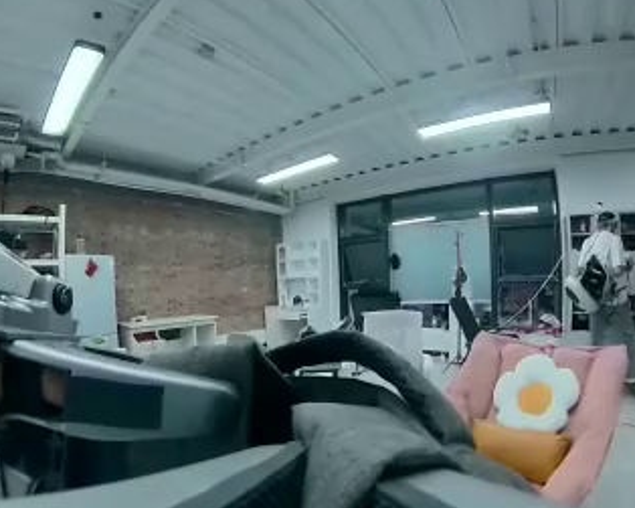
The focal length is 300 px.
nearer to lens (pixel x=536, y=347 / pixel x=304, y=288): pixel x=536, y=347
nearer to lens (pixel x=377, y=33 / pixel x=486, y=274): pixel x=377, y=33
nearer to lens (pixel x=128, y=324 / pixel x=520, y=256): pixel x=128, y=324
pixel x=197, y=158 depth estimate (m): 4.1
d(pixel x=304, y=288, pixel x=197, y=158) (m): 2.8
